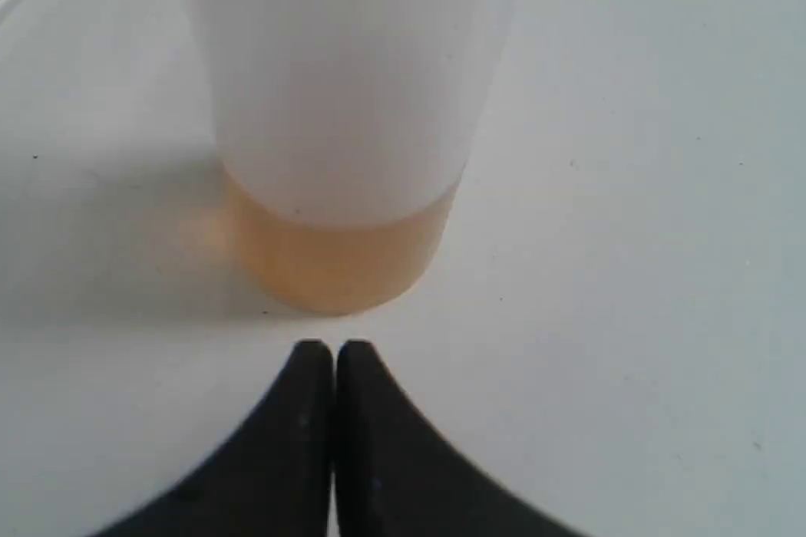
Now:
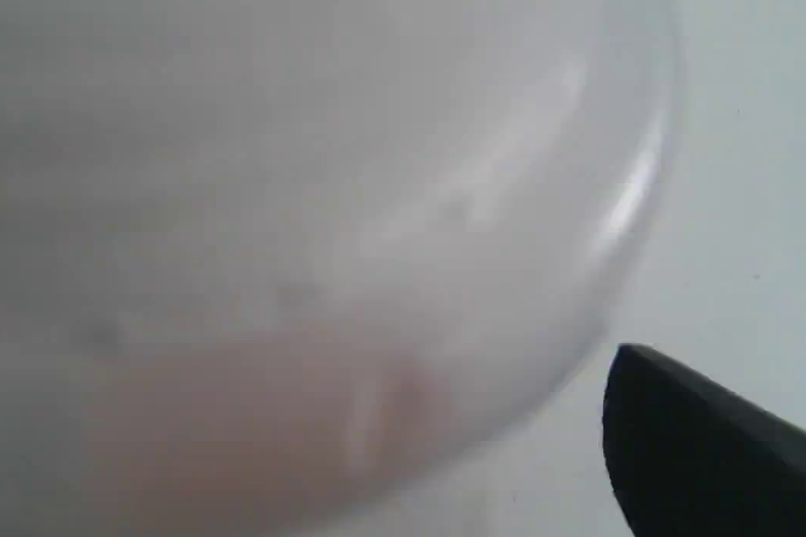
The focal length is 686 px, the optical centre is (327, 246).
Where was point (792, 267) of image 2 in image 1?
[730, 155]
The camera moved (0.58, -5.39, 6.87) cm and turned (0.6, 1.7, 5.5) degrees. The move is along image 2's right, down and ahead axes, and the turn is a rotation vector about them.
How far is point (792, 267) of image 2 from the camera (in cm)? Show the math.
Match in image 1: (730, 155)
Lens distortion: small
Corrected for the turn = (730, 155) rotated by (-0.6, -1.7, -5.5) degrees = (693, 127)
Parallax in y = 127 - 267 = -140 px
Pixels from centre = 127 - 246 = -119 px
Depth = (focal length × move down - pixels from centre × move ahead) / parallax = (686 × (-5.39) - (-119) × 6.87) / (-140) = (-3697.54 - (-817.53)) / (-140) = -2880.01 / (-140) = 20.6 cm
